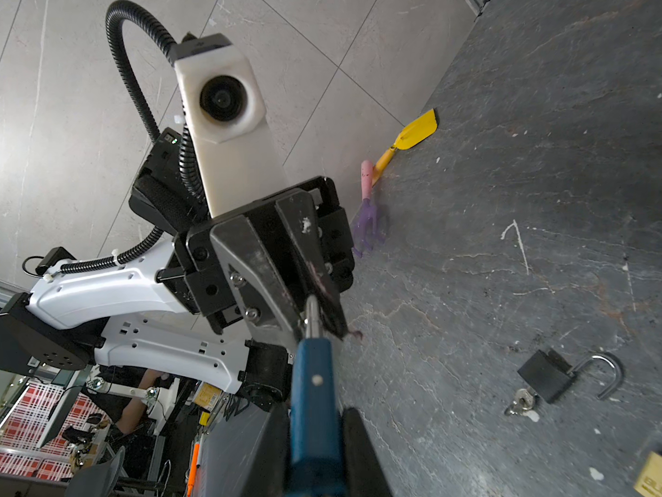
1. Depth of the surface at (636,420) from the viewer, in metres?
0.239 metres
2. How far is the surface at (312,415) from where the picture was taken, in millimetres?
76 millimetres
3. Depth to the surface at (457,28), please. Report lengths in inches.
28.0 inches
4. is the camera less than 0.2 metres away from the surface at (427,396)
No
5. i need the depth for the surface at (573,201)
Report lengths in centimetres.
33.7 centimetres
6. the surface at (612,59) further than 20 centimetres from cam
Yes
